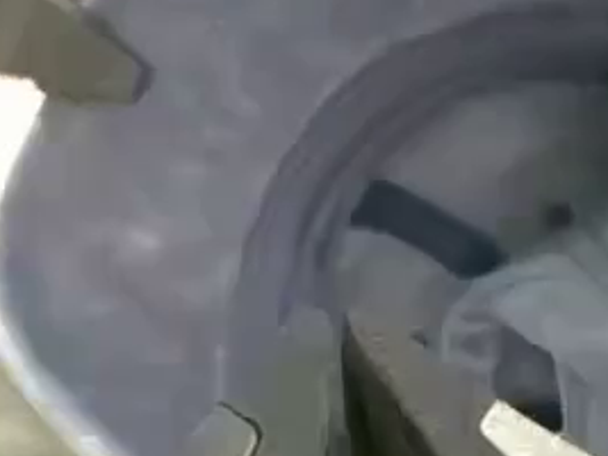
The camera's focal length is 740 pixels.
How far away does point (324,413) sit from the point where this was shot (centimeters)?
Approx. 7.2 cm
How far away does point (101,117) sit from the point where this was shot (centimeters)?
Approx. 19.8 cm
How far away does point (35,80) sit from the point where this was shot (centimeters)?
Approx. 19.7 cm
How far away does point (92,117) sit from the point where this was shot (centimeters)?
Approx. 19.8 cm
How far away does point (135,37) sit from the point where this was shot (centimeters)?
Approx. 19.2 cm
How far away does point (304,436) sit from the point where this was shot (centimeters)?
Approx. 6.7 cm
